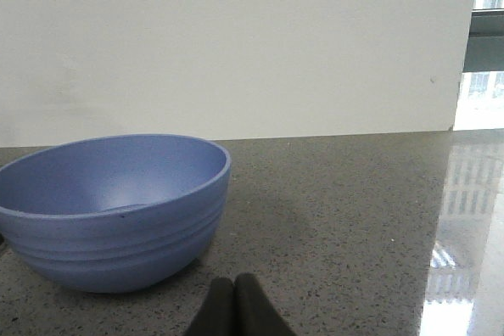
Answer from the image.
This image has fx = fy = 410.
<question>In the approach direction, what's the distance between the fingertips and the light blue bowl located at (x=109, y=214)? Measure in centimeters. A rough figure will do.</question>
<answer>8</answer>
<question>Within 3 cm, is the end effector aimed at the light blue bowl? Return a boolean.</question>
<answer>false</answer>
